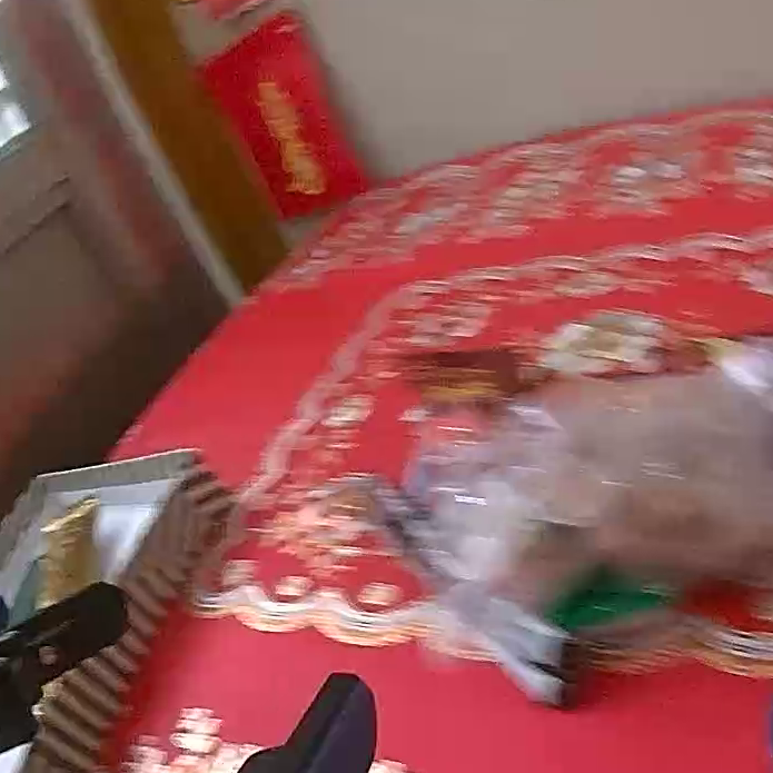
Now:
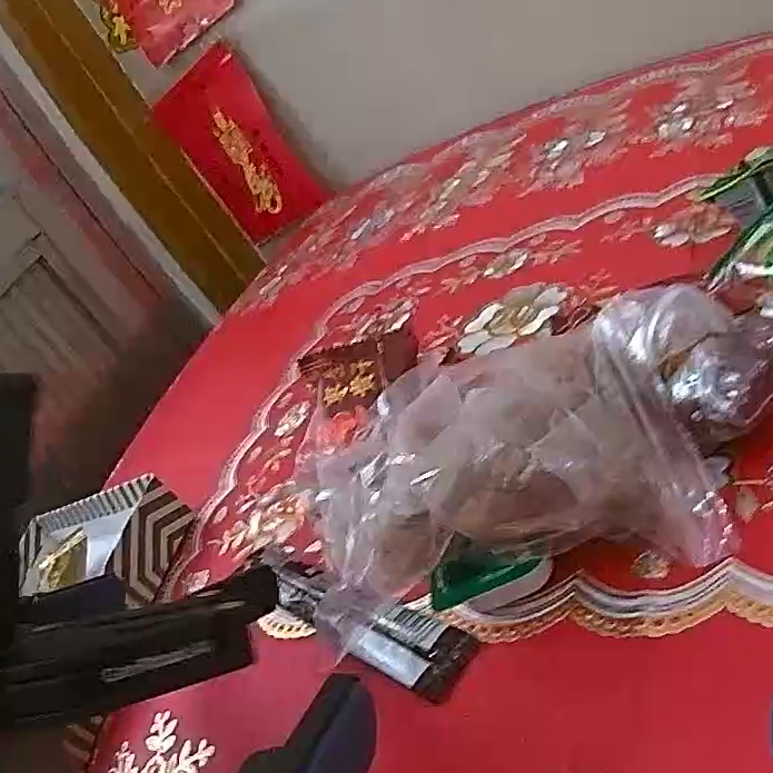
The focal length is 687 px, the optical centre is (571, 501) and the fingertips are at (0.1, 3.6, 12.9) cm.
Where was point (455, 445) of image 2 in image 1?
[604, 471]
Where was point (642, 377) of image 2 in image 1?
out of view
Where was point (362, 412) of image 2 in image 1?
[475, 419]
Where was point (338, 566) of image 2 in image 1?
[446, 577]
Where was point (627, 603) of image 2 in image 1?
[752, 644]
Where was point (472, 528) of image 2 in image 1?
[612, 557]
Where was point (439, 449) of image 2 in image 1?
[587, 473]
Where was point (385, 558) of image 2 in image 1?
[514, 577]
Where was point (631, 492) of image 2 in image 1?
[769, 538]
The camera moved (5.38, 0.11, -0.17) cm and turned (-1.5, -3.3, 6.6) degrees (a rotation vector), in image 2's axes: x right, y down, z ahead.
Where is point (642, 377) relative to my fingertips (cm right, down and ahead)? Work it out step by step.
Same point in image 1: out of view, so can't triangulate
Depth by eye ≈ 21.3 cm
Right of the camera = (x − centre x) × depth ÷ focal length = (642 − 571) × 21.3 ÷ 687 = 2.2 cm
Down from the camera = (y − centre y) × depth ÷ focal length = (377 − 501) × 21.3 ÷ 687 = -3.8 cm
From the fingertips = (right, down, depth) − fingertips = (2.2, -3.8, 21.3) − (0.1, 3.6, 12.9) = (2.1, -7.4, 8.4) cm
Between the fingers? no
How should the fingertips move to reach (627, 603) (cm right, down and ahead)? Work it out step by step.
Same point in image 1: (752, 644)
Lens distortion: small
Corrected for the turn = (752, 644) rotated by (1.5, 3.3, -6.6) degrees = (808, 603)
Disparity in x = 808 − 627 = 181 px
Pixels from centre = 808 − 571 = 237 px
Depth = (focal length × move right − pixels from centre × move ahead) ÷ disparity = (687 × 5.38 − 237 × (-0.17)) ÷ 181 = (3696.06 − (-40.29)) ÷ 181 = 3736.35 ÷ 181 = 20.6 cm
Right of the camera = (x − centre x) × depth ÷ focal length = (627 − 571) × 20.6 ÷ 687 = 1.7 cm
Down from the camera = (y − centre y) × depth ÷ focal length = (603 − 501) × 20.6 ÷ 687 = 3.1 cm
From the fingertips = (right, down, depth) − fingertips = (1.7, 3.1, 20.6) − (0.1, 3.6, 12.9) = (1.6, -0.5, 7.7) cm
Between the fingers? no
